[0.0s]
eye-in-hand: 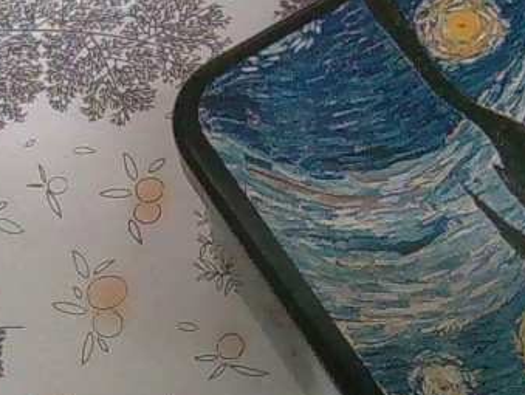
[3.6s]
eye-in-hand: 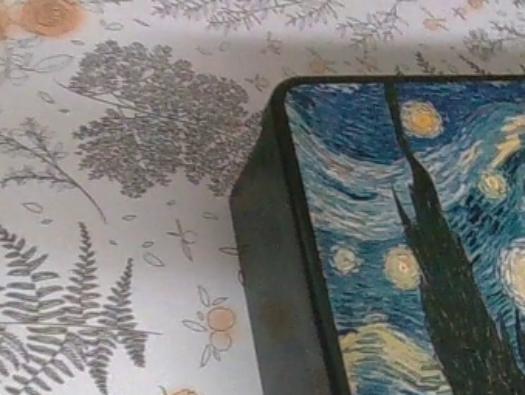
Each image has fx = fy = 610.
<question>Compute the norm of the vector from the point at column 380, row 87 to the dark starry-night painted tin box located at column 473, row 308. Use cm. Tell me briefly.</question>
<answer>They're about 9.1 cm apart.</answer>
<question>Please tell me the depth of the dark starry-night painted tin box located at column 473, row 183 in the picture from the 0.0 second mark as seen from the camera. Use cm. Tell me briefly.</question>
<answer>Somewhere near 12.5 cm.</answer>
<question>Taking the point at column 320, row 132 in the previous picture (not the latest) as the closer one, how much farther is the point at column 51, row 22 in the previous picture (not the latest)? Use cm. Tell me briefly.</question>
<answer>9.8 cm more distance.</answer>
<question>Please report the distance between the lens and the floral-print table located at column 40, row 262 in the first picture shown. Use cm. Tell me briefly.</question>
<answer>Its depth is about 19.3 cm.</answer>
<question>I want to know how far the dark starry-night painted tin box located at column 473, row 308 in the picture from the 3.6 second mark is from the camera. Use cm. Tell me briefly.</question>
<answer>About 21.0 cm from the camera.</answer>
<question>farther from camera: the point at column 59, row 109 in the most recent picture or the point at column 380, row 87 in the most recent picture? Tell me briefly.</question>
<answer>The point at column 59, row 109 in the most recent picture is the farther one.</answer>
